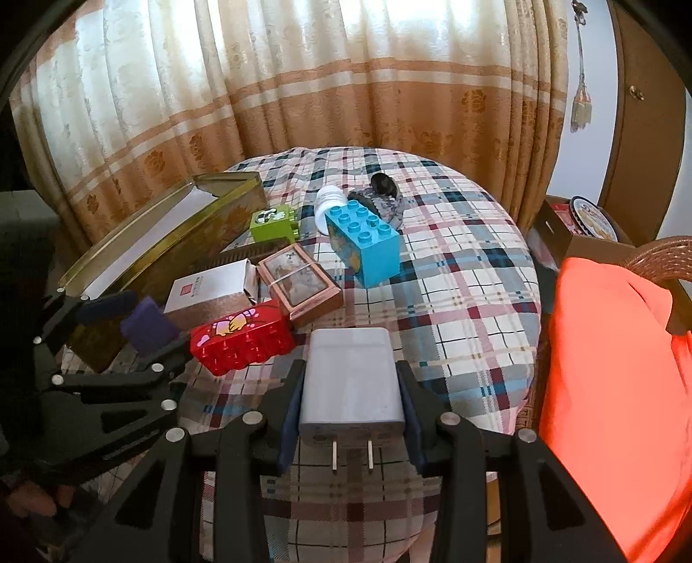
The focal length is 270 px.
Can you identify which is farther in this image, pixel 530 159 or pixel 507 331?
pixel 530 159

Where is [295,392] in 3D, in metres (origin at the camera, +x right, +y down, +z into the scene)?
(-0.020, 0.035, 0.094)

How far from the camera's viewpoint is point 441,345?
5.77 inches

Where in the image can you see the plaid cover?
[454,303]

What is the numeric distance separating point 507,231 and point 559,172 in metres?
0.923

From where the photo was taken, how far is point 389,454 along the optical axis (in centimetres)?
10.9

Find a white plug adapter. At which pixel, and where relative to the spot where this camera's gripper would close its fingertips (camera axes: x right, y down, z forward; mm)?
(350, 380), offset (0, -5, -29)

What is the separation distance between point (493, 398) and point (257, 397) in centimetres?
13.3

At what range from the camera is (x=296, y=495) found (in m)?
0.099

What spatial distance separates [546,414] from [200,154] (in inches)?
36.16

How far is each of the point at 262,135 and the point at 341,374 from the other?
26.88 inches

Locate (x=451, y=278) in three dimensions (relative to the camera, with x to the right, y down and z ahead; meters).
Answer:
(0.074, -0.015, 0.183)

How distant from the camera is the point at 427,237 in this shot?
22.3 centimetres

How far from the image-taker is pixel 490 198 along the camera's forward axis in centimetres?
25.4

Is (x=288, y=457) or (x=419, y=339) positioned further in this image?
(x=419, y=339)

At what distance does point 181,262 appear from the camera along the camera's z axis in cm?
22.2

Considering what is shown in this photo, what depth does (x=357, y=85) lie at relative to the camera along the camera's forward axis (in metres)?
0.473

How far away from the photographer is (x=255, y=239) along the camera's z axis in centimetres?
23.5

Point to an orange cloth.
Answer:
(613, 368)

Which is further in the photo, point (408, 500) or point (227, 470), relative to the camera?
point (408, 500)
